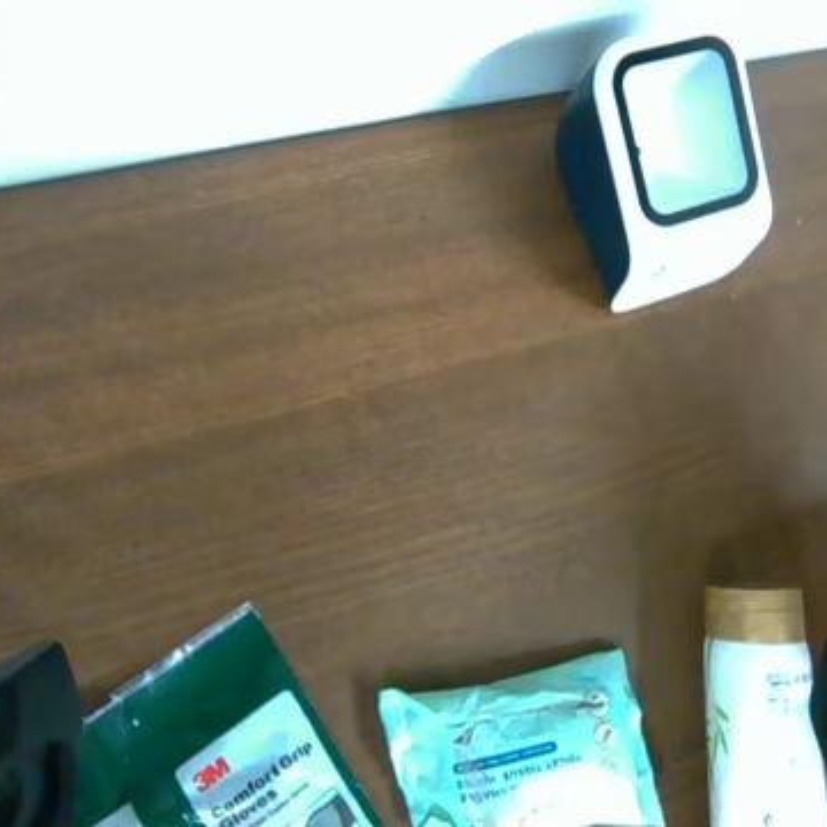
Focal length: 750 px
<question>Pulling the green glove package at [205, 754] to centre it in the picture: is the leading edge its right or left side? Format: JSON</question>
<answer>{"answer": "right"}</answer>
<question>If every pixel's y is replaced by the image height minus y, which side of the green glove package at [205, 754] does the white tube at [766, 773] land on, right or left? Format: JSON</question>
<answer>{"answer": "right"}</answer>
